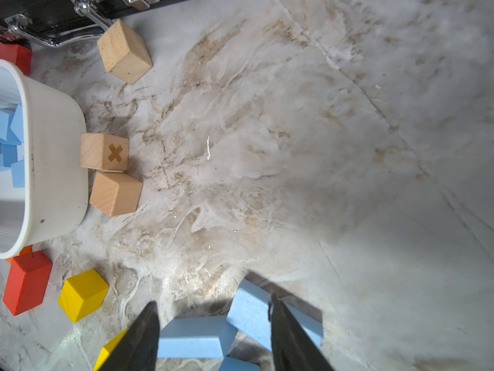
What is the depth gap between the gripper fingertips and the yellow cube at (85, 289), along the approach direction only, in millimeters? 89 millimeters
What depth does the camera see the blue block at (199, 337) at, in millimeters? 162 millimeters
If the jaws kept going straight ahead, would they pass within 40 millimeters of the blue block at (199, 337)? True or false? false
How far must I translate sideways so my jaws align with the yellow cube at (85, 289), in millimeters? 129 millimeters to the left
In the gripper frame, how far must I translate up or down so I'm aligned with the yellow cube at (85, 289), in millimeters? 93 millimeters down
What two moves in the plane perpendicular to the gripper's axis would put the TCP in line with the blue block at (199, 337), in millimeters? 13 millimeters to the left, 76 millimeters down
